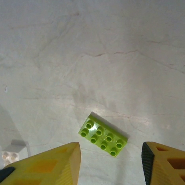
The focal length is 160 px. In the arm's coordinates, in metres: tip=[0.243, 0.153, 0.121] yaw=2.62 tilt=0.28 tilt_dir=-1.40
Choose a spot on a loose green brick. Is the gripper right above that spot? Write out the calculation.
Loose green brick: at (103, 139)
Spot straight below the gripper: (127, 98)
Gap right in the picture ≈ -0.031 m
Gap up in the picture ≈ -0.058 m
Picture right, in the arm's axes = (cos(yaw), sin(yaw)) = (cos(2.62), sin(2.62)) = (-0.867, 0.498)
Picture up, in the arm's axes = (-sin(yaw), cos(yaw)) = (-0.498, -0.867)
Move = gap right · picture right + gap up · picture up = -0.031 · (-0.867, 0.498) + (-0.058) · (-0.498, -0.867) = (0.056, 0.035) m
New position = tip + move = (0.243, 0.153) + (0.056, 0.035) = (0.299, 0.188) m
Distance to move = √(0.056² + 0.035²) = 0.066 m
Lined up (within 0.02 m)? 0.066 ≥ 0.02, so no
